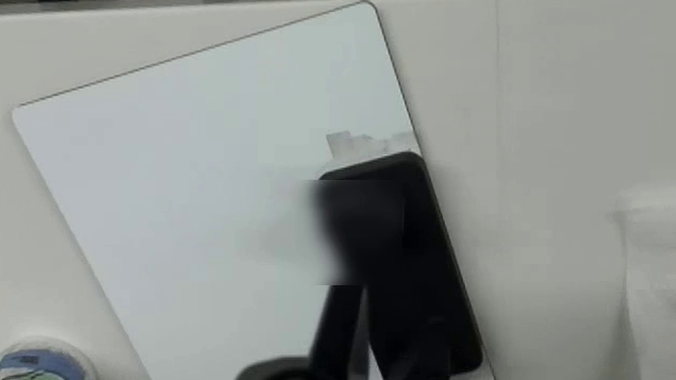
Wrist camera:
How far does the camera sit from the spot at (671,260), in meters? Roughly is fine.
About 0.42 m
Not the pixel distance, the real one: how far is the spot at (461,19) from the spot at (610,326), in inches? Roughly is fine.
About 8 in
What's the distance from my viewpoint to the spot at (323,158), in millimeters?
About 429 mm
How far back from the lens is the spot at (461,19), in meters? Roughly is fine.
About 0.39 m
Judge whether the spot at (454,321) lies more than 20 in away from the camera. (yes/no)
No
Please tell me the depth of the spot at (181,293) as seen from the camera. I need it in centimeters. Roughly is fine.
About 47 cm
